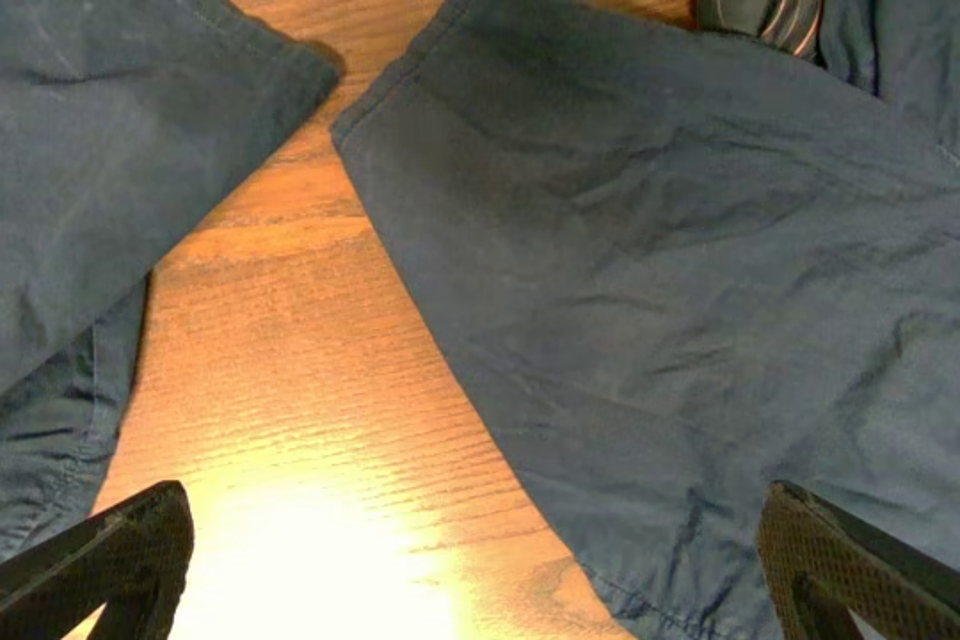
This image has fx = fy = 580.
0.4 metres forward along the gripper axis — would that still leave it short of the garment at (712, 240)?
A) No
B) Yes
A) No
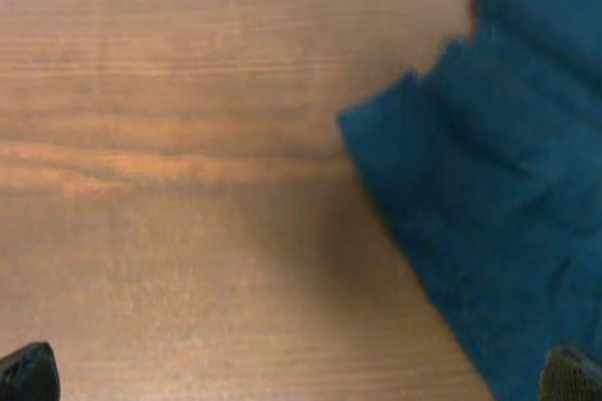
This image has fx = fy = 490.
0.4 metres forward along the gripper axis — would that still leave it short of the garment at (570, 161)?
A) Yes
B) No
B) No
